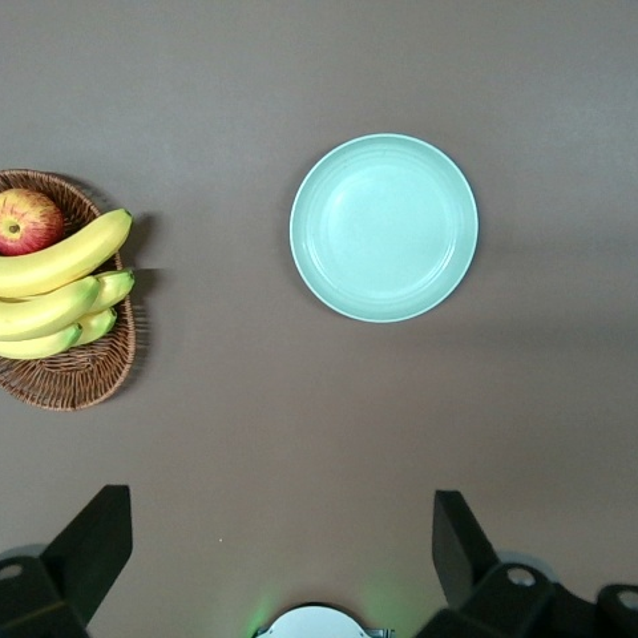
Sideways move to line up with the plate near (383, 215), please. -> 8 centimetres right to line up with the plate near (383, 215).
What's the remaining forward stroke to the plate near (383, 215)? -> 41 centimetres along the approach axis.
